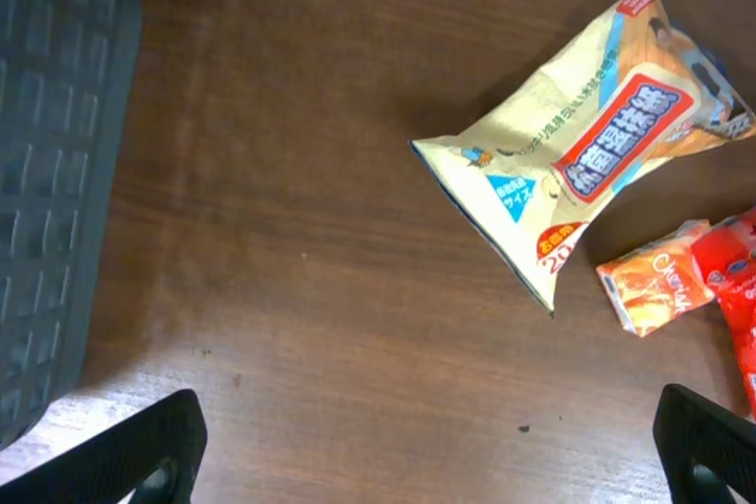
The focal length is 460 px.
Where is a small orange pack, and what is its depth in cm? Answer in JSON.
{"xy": [656, 289], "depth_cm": 29.9}
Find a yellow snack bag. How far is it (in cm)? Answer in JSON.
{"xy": [627, 105], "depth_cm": 28.0}
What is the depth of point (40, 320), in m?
0.274
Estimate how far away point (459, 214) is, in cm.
33.1
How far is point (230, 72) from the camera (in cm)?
32.9
